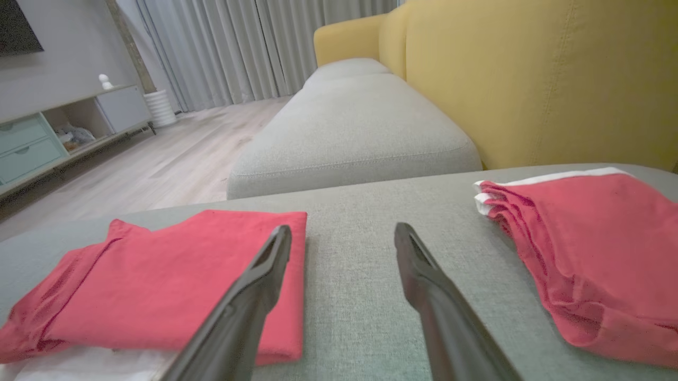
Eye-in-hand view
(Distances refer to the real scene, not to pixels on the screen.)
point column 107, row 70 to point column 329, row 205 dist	3.37m.
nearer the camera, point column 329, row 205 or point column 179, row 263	Point column 179, row 263.
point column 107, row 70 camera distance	2.43m.
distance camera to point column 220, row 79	3.29m.
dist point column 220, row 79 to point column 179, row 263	3.81m.
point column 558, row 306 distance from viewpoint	0.15m.
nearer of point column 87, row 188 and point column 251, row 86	Point column 87, row 188.
